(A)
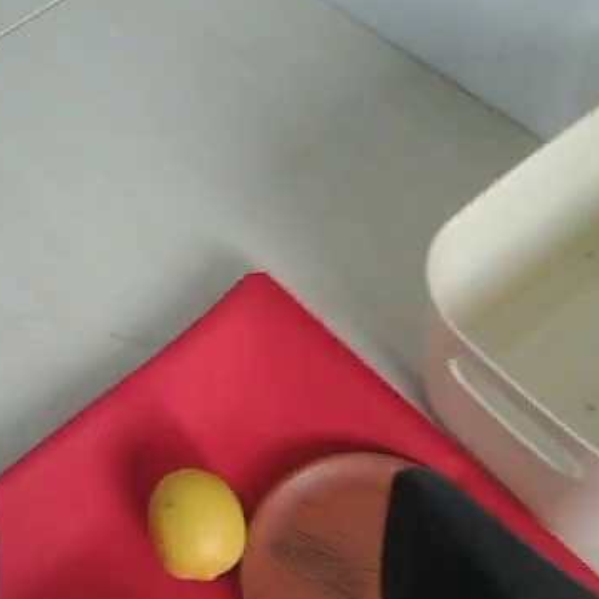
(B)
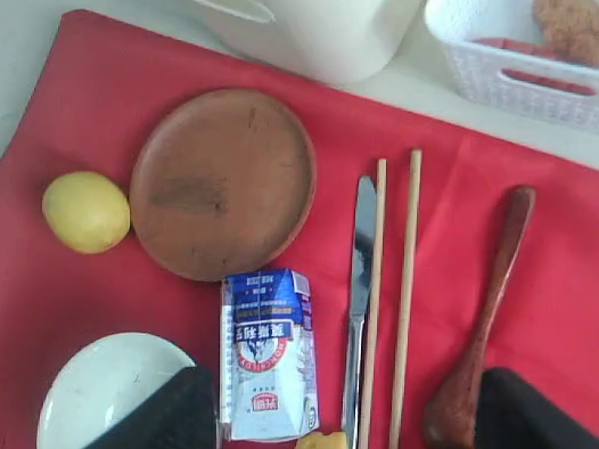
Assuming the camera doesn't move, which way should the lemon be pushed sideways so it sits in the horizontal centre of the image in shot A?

right

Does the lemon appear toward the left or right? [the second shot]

left

